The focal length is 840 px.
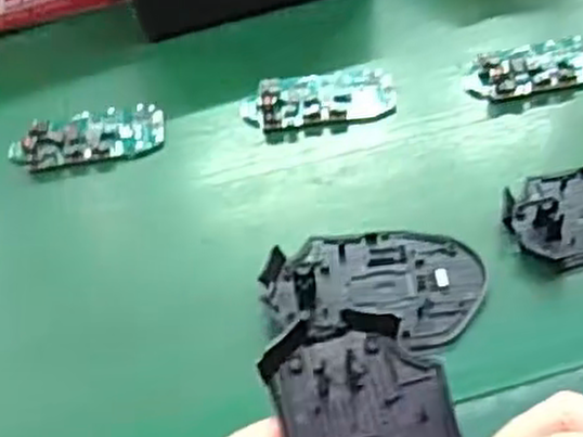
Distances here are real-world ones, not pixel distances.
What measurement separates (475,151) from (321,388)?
0.240 metres

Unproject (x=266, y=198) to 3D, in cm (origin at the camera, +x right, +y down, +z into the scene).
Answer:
(-1.5, -1.2, 50.7)

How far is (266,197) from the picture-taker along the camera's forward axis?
1.666 feet

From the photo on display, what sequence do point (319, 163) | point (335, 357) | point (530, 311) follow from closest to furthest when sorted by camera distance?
point (335, 357) < point (530, 311) < point (319, 163)

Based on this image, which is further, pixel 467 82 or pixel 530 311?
pixel 467 82

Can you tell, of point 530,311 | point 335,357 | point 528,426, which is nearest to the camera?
point 528,426

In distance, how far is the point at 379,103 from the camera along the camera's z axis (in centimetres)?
54.6

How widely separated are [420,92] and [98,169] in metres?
0.216

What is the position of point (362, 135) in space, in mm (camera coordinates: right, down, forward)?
(45, -53, 534)

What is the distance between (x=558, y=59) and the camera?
0.552m

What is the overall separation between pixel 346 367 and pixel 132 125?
28.3 centimetres

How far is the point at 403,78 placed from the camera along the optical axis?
0.560 metres

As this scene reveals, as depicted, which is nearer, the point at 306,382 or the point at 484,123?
the point at 306,382

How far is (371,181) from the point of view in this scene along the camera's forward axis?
20.01 inches

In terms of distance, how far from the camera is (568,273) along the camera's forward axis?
0.451 m

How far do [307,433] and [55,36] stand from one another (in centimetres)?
42.0

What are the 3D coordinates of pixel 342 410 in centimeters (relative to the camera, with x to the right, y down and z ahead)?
(1.9, 7.2, 31.6)

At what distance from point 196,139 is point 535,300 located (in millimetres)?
233

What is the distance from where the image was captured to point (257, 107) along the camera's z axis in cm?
54.9

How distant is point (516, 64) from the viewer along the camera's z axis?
1.799 ft

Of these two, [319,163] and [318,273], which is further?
[319,163]

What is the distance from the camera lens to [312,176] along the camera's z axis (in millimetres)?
513

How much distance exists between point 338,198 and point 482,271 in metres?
0.101
